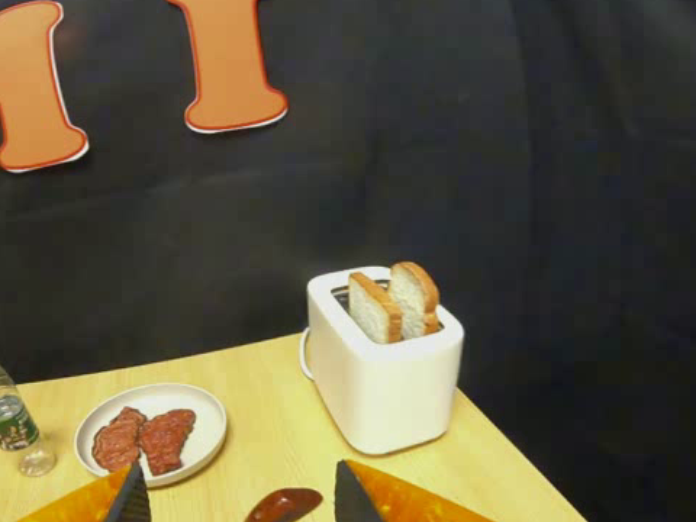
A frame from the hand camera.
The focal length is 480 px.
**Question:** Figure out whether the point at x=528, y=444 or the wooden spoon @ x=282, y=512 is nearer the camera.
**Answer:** The wooden spoon @ x=282, y=512 is in front.

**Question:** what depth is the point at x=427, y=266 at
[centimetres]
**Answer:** The camera is 89.2 centimetres from the point at x=427, y=266.

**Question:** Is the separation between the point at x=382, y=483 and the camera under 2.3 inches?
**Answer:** No.

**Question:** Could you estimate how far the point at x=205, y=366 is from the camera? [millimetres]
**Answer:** The depth is 679 millimetres.

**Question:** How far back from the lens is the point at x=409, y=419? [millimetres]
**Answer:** Somewhere near 460 millimetres.

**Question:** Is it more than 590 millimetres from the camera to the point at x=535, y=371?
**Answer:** Yes.

